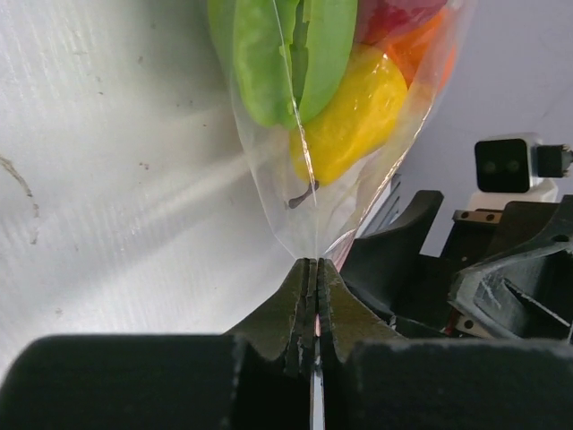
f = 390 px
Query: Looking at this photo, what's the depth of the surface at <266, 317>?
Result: 8.6cm.
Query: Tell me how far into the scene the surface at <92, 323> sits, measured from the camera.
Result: 18.3cm.
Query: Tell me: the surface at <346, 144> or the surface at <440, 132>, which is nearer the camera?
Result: The surface at <346, 144>.
